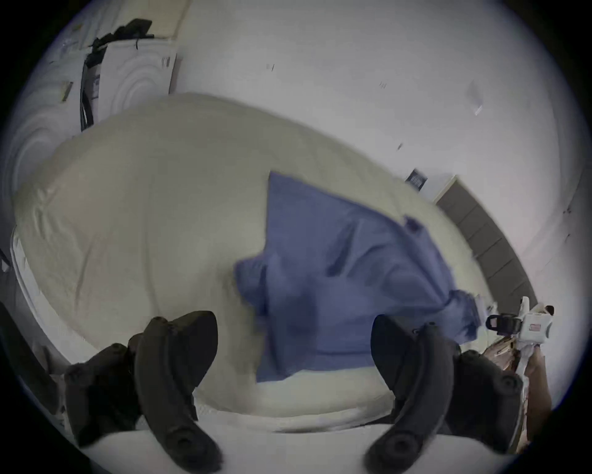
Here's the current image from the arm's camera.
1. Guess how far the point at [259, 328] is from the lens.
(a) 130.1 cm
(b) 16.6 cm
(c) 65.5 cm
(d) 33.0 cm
(b)
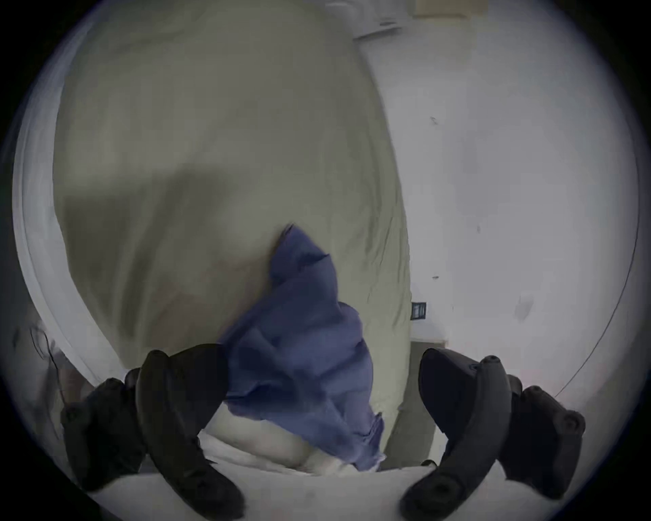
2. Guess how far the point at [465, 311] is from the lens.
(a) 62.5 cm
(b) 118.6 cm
(b)
